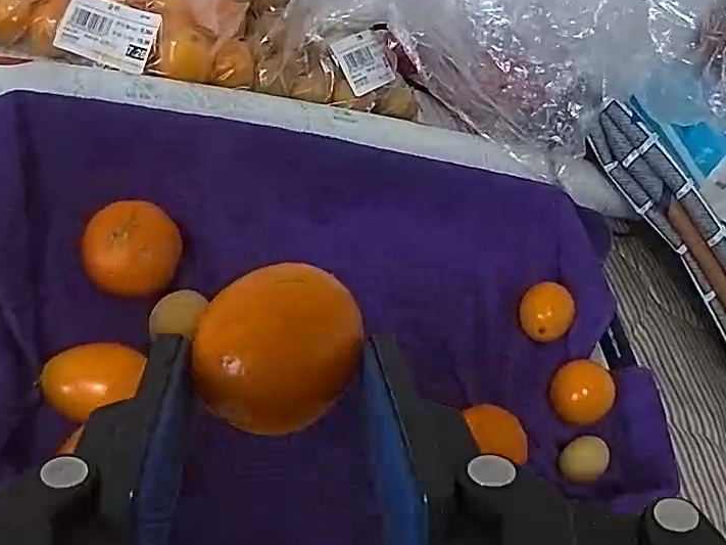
Operator: Grasp planning: width of the orange at (276, 343)?
Robot: 3.0 centimeters
Operator: Say the depth of the purple towel.
Robot: 33.8 centimeters
Operator: Tell me the distance from the viewpoint to the orange at (276, 343).
Robot: 11.0 centimeters
